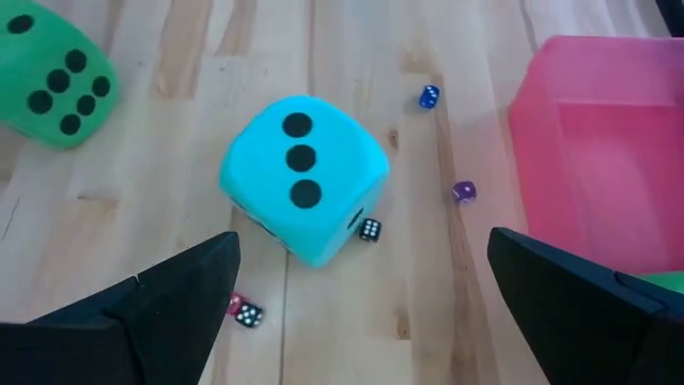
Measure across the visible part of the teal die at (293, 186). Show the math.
Actual span ~ 7.8 cm
Edges: (261, 224), (352, 119)
Span in pixels = sqrt((352 - 261)**2 + (224 - 119)**2) = 139 px
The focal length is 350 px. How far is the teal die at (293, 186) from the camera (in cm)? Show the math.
Depth = focal length * actual span / span in pixels = 350 * 7.8 / 139 = 19.6 cm
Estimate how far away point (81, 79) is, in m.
0.255
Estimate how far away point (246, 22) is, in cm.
33.3
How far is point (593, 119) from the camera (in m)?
0.300
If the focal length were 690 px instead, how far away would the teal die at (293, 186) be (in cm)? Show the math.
Depth = focal length * actual span / span in pixels = 690 * 7.8 / 139 = 38.7 cm
